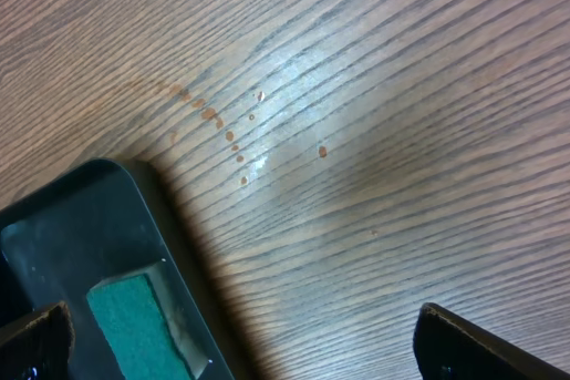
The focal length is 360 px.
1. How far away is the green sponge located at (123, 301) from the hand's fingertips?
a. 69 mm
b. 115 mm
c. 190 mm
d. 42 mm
c
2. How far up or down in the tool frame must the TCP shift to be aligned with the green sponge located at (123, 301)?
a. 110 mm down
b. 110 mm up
a
